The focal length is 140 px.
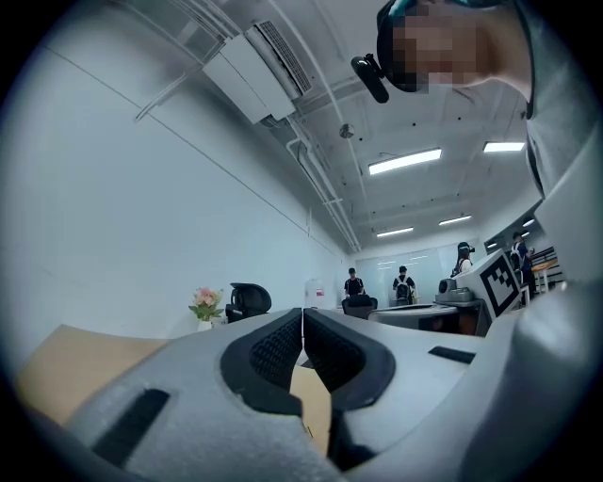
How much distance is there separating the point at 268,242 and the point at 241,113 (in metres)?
1.79

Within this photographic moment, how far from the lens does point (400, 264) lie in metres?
4.76

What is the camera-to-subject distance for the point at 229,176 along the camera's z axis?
1.25m

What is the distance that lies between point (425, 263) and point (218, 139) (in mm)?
6544

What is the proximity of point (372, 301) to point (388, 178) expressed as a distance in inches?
123.91

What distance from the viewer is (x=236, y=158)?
135.8cm

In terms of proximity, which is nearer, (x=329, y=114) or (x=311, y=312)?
(x=311, y=312)

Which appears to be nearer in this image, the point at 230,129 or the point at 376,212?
the point at 230,129

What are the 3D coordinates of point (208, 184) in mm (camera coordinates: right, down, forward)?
(-784, -444, 1035)

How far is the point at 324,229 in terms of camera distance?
11.798 feet

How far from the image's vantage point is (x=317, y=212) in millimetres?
3324

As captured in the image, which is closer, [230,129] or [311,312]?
[311,312]

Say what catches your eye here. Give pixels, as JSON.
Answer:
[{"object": "tabletop", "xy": [66, 356]}]

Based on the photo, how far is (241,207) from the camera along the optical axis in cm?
134.4

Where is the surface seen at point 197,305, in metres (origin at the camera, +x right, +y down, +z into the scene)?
(-0.436, 0.286, 0.483)

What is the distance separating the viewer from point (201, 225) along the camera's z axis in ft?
3.08

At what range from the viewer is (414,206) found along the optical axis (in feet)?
13.80

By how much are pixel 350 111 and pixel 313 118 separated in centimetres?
64.8
